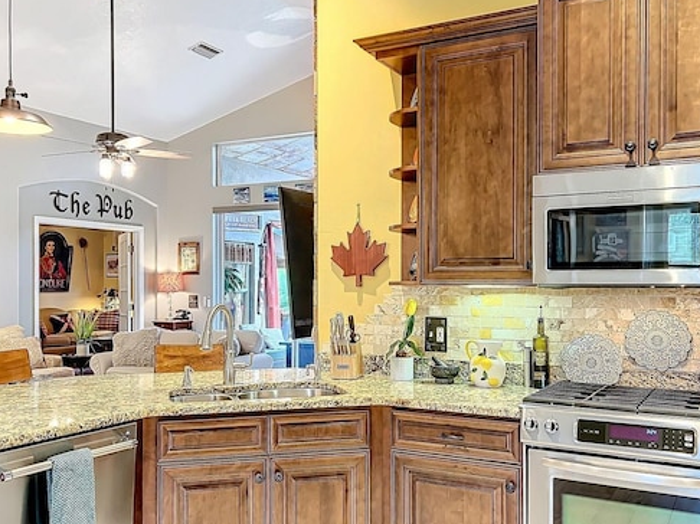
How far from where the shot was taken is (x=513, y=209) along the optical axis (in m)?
2.90

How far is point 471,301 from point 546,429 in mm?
923

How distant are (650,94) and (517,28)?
2.18 feet

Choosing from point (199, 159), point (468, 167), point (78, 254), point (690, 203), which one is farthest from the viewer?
point (78, 254)

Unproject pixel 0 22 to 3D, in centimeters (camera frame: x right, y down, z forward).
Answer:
(-297, -204, 569)

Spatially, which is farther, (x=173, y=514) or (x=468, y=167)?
(x=468, y=167)

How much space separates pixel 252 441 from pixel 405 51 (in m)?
1.92

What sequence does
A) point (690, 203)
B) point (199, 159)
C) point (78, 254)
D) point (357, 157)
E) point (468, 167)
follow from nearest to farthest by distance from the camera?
point (690, 203)
point (468, 167)
point (357, 157)
point (199, 159)
point (78, 254)

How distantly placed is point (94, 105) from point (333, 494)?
6483 millimetres

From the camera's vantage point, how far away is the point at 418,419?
2.72m

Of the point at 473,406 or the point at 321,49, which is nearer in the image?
the point at 473,406

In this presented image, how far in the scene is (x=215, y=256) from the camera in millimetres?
9388

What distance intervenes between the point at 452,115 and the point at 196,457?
72.1 inches

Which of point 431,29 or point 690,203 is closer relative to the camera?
point 690,203

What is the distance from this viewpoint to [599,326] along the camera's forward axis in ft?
9.93

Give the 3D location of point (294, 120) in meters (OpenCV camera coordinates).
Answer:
(-0.74, -1.89, 8.94)

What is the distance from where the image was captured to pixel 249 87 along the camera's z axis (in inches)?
340

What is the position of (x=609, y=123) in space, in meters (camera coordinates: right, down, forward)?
(1.03, -0.55, 2.66)

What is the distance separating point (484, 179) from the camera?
296 centimetres

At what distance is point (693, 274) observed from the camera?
8.11ft

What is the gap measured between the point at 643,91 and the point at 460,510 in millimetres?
1784

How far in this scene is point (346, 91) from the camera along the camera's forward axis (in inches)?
142

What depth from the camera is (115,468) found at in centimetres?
239
